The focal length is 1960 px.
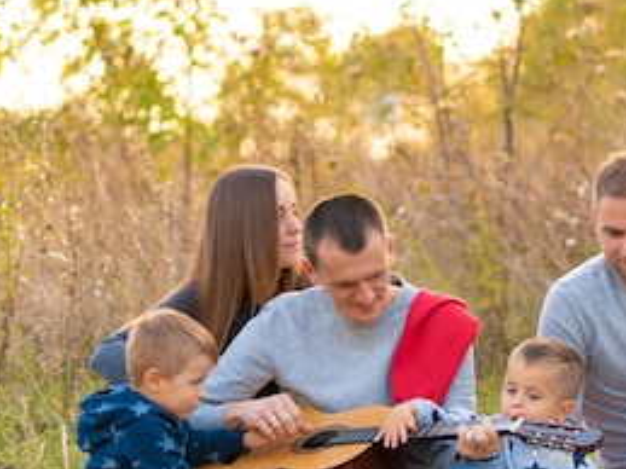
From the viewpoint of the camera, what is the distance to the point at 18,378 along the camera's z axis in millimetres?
7554

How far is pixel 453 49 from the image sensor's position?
9.53 metres

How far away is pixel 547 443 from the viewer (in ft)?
16.9

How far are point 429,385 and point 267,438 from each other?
451 mm

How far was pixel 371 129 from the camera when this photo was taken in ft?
31.6

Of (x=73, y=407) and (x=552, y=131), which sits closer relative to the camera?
(x=73, y=407)

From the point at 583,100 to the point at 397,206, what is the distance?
4.00 feet

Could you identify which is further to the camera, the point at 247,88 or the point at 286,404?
the point at 247,88

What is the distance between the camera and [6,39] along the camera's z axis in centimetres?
914

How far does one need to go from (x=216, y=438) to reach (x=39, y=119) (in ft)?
13.1

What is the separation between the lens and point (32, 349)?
24.9ft

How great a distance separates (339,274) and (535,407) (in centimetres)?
64

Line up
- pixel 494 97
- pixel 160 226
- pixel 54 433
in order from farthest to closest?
pixel 494 97 > pixel 160 226 > pixel 54 433

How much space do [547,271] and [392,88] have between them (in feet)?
4.72

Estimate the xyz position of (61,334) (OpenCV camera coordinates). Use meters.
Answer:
(-0.97, 0.39, 7.70)

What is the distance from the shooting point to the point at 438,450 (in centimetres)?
530

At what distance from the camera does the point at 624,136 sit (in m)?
9.30

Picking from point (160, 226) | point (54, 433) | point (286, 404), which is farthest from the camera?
point (160, 226)

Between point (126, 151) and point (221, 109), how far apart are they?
48cm

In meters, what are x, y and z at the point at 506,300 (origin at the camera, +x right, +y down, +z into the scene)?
(0.86, 0.30, 8.74)

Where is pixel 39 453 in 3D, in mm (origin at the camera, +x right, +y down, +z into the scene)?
(-923, 742, 6720)

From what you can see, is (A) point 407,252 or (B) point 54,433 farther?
(A) point 407,252

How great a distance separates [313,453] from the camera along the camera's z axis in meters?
5.15
